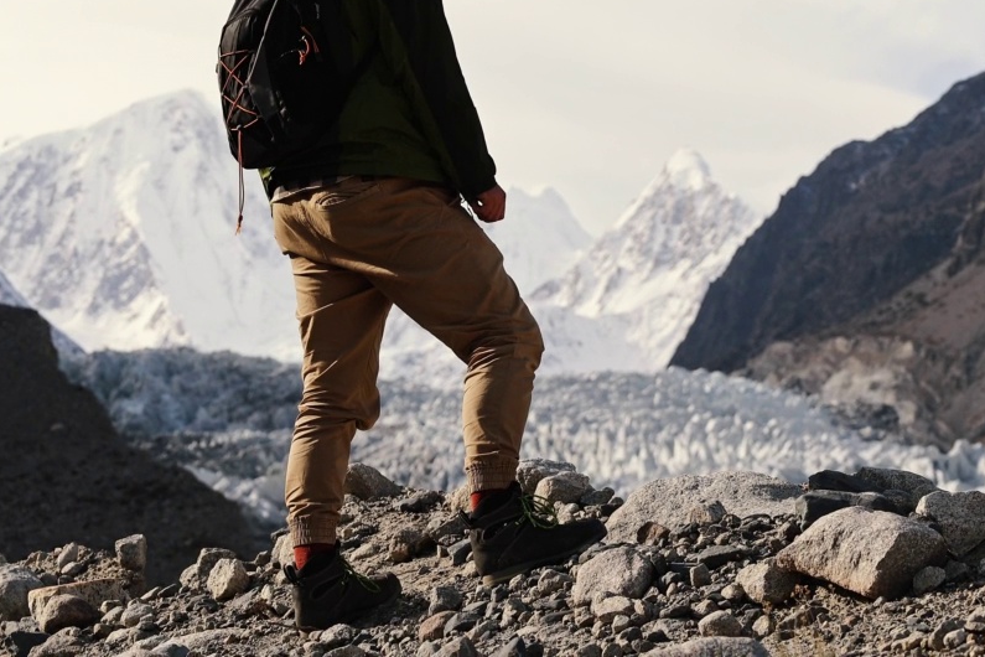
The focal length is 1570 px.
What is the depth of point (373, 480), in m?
7.012
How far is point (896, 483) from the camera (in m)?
5.742
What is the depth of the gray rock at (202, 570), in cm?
611.3
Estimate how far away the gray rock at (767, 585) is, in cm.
419.5
